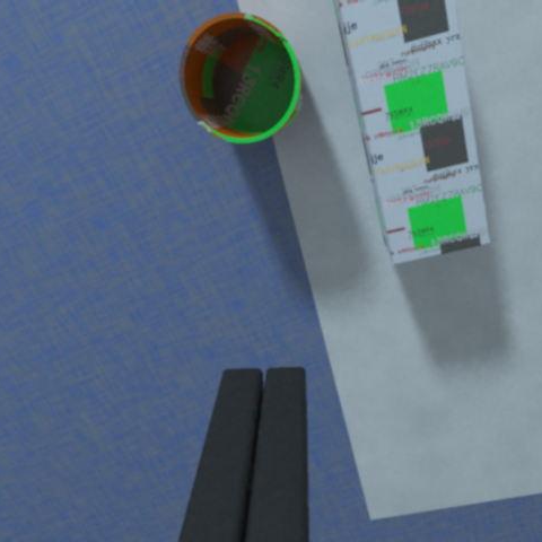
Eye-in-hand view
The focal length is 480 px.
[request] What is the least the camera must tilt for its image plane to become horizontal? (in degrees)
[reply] Approximately 20 deg
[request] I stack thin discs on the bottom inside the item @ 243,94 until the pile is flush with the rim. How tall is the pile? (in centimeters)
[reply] Approximately 6.0cm
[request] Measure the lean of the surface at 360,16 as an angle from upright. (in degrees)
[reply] Approximately 90 deg
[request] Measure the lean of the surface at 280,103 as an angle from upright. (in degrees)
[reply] Approximately 90 deg
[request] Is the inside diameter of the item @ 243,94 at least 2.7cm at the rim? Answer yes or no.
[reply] Yes
